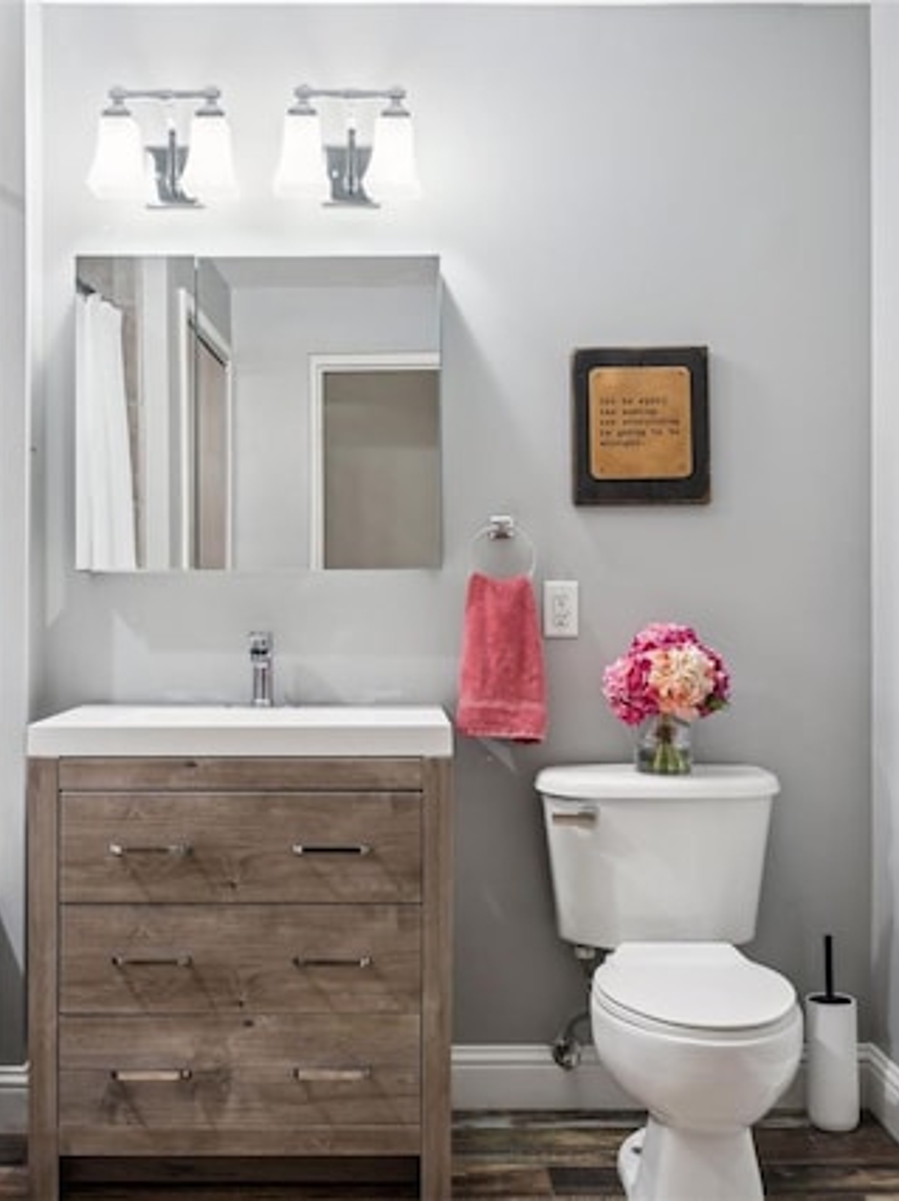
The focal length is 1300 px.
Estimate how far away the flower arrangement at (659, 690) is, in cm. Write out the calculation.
Edges: (666, 623), (666, 776)
Actual size ≈ 30.2 cm
Size in the image = 776 − 623 = 153 px
Depth = focal length × actual size ÷ size in the image = 1300 × 30.2 ÷ 153 = 256.6 cm
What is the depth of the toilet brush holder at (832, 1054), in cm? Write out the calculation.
Edges: (833, 995), (834, 1133)
Actual size ≈ 27.9 cm
Size in the image = √((834 − 833)² + (1133 − 995)²) = 138 px
Depth = focal length × actual size ÷ size in the image = 1300 × 27.9 ÷ 138 = 262.8 cm
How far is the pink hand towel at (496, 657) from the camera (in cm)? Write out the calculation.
Edges: (510, 576), (500, 741)
Actual size ≈ 34.1 cm
Size in the image = √((510 − 500)² + (741 − 576)²) = 165 px
Depth = focal length × actual size ÷ size in the image = 1300 × 34.1 ÷ 165 = 268.7 cm
